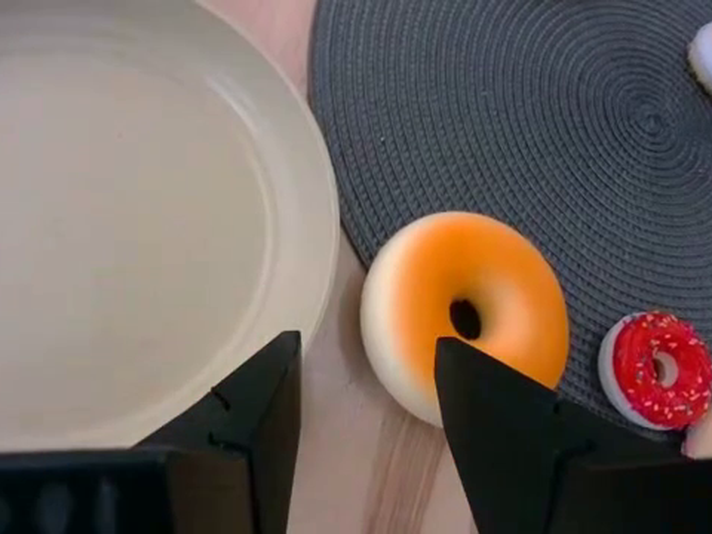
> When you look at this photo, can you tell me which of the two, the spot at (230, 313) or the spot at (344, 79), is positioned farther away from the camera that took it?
the spot at (344, 79)
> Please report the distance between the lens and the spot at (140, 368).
17 cm
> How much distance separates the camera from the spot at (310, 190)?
19 cm
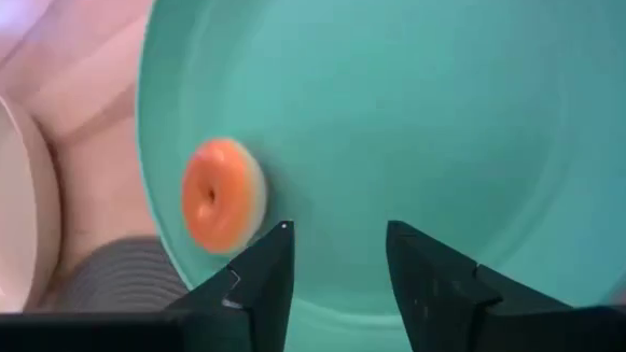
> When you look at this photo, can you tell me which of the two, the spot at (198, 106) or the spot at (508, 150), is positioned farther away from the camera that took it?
the spot at (198, 106)
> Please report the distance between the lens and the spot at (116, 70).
23 cm
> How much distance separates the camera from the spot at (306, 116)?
15 cm
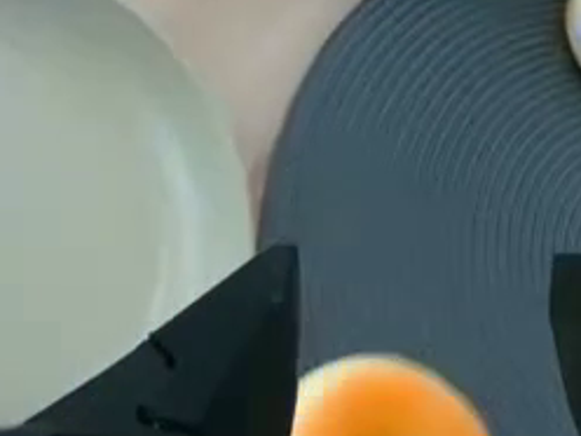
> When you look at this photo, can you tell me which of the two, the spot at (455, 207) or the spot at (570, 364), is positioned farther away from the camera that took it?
the spot at (455, 207)
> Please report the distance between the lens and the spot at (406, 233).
29 cm
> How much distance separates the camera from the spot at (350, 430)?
23 cm
